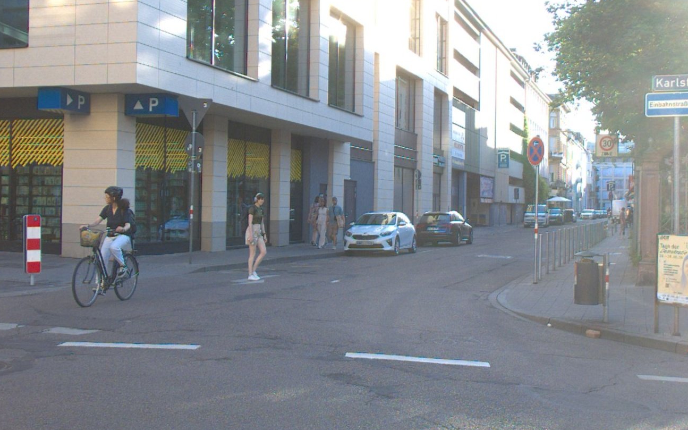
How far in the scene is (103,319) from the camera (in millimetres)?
11287

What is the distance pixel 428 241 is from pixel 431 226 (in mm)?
1502

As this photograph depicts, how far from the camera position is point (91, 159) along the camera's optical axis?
67.5ft

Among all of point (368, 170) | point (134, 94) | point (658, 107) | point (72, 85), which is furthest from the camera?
point (368, 170)

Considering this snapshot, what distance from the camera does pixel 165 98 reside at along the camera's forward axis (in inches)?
796

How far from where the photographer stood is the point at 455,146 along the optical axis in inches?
2231

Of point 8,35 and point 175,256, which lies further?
point 8,35

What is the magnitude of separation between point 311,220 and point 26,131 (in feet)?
40.1

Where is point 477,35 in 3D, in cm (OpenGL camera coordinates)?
(1019, 1302, -6485)

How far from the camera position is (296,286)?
656 inches

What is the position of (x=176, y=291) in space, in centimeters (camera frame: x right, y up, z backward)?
(-297, -129, -1531)

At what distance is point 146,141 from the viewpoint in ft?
72.5

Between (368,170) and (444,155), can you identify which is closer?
(368,170)

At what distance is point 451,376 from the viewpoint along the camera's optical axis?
8.02 metres

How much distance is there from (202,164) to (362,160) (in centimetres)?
1788

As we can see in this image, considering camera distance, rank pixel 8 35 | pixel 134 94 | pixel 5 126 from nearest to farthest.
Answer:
pixel 134 94 → pixel 5 126 → pixel 8 35

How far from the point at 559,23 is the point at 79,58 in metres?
10.4

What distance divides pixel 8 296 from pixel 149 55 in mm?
6870

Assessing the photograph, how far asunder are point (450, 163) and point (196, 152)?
1390 inches

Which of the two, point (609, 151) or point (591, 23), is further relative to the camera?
point (609, 151)

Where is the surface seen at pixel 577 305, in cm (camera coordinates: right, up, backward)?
(391, -144, -1436)

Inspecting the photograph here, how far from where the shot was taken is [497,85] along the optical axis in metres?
72.1

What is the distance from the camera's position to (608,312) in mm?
12345
